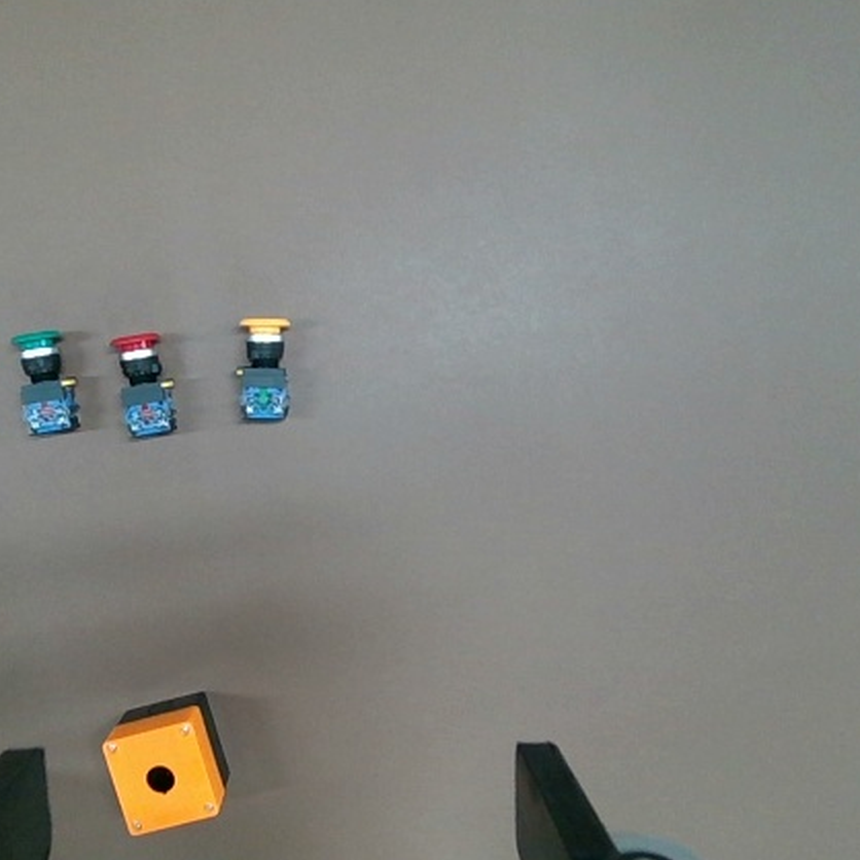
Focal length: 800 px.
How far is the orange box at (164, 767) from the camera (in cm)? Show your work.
Actual size ≈ 8.3 cm
Edge pixels: (112, 781), (219, 753)
Apparent size = √((219 - 112)² + (781 - 753)²) = 111 px
Distance = focal length · actual size / apparent size = 800 · 8.3 / 111 = 59.8 cm
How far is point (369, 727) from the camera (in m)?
0.664
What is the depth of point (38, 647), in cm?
66.1
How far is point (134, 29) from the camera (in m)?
0.609
